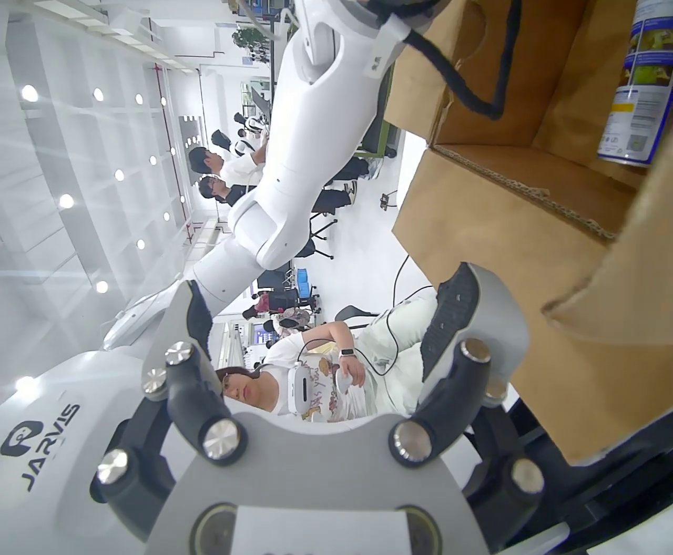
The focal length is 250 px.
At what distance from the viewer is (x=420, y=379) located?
768 millimetres

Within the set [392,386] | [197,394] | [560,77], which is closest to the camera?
[197,394]

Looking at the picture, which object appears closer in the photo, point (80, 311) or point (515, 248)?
point (515, 248)

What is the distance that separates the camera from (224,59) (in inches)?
206.22

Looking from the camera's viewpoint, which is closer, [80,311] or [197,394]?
[197,394]

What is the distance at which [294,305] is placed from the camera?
4.381m

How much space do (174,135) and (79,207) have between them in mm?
2899

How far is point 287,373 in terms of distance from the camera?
0.972 meters

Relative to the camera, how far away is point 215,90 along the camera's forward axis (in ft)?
17.970

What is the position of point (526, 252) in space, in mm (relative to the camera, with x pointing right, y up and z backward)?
(157, 14, -188)

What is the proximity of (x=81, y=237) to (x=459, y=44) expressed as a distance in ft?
18.451

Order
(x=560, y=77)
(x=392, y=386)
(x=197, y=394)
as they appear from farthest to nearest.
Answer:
(x=392, y=386) → (x=560, y=77) → (x=197, y=394)

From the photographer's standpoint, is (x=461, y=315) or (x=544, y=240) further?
(x=544, y=240)

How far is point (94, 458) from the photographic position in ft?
0.634

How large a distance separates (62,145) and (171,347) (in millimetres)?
5535

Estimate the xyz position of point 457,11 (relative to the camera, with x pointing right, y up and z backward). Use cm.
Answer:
(13.1, 25.7, -22.2)

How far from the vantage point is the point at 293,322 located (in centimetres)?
413.7

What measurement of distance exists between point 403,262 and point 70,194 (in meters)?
5.035

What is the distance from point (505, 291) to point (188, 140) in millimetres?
7331

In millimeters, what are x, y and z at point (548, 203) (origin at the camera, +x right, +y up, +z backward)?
(164, 49, -173)

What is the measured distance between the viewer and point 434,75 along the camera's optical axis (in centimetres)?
27.1

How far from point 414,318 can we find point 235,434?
2.693 feet

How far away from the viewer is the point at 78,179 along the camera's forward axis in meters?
3.782
